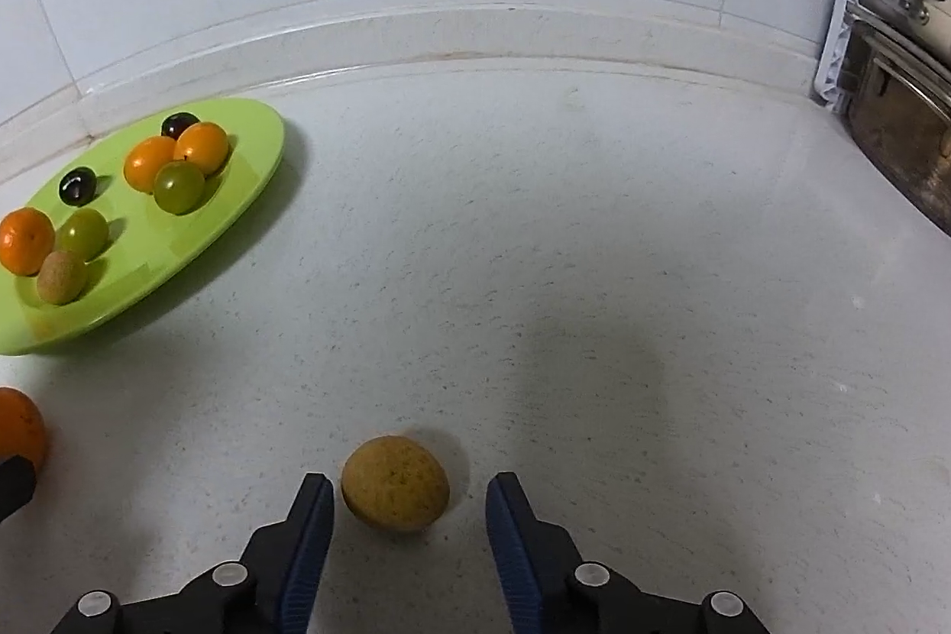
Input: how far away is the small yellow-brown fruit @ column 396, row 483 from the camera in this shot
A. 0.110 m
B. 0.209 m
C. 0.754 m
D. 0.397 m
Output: A
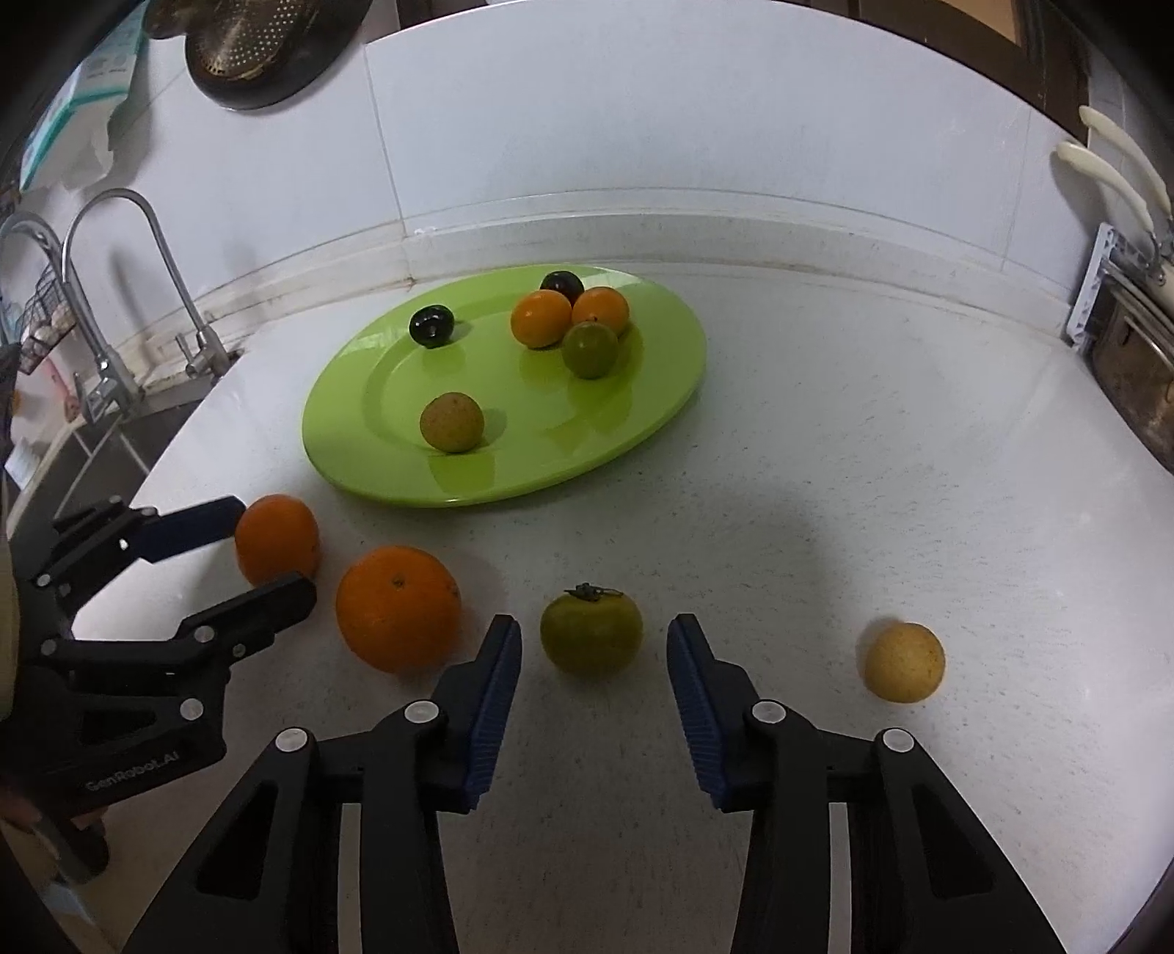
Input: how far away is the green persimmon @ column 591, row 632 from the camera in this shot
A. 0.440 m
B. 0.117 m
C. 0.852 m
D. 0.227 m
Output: B
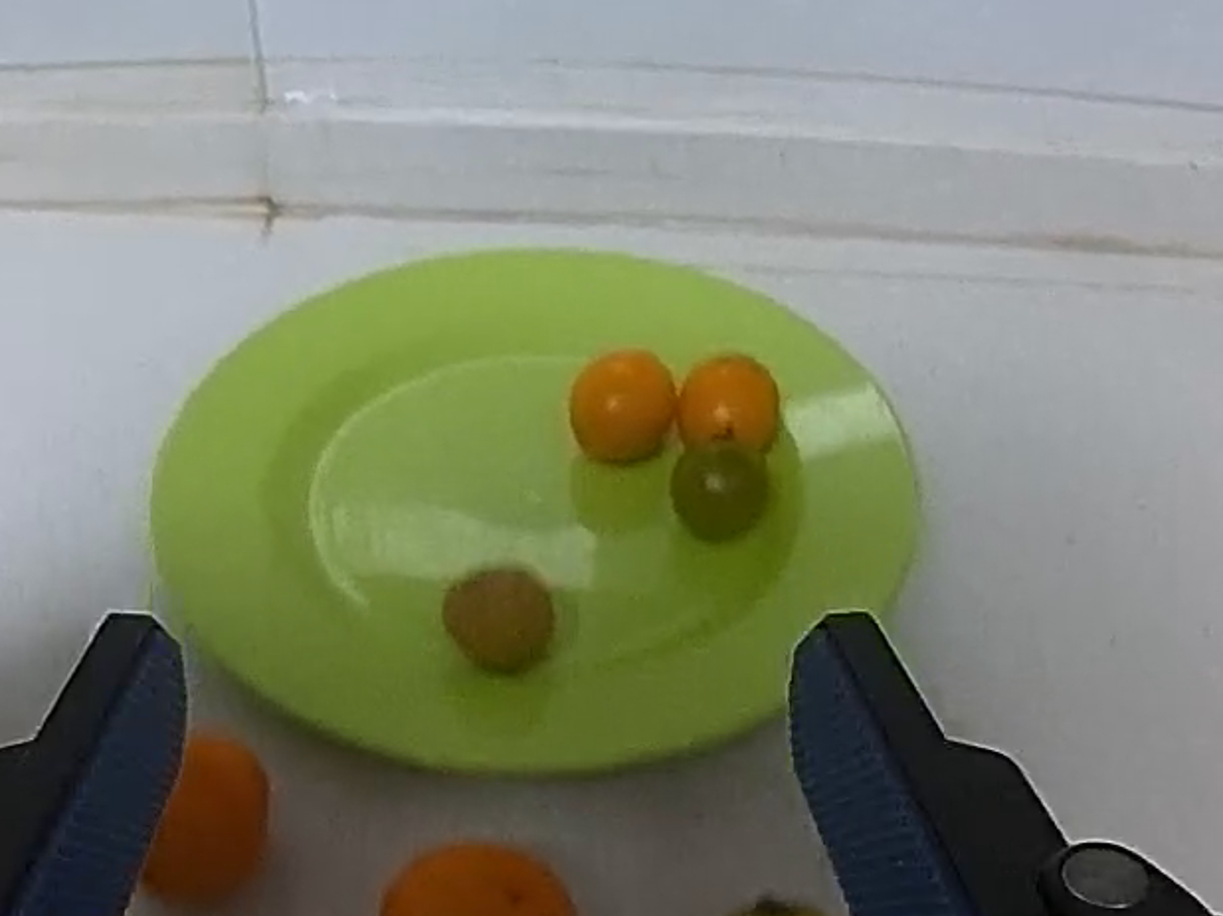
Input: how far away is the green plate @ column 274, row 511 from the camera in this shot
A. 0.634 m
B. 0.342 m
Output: B
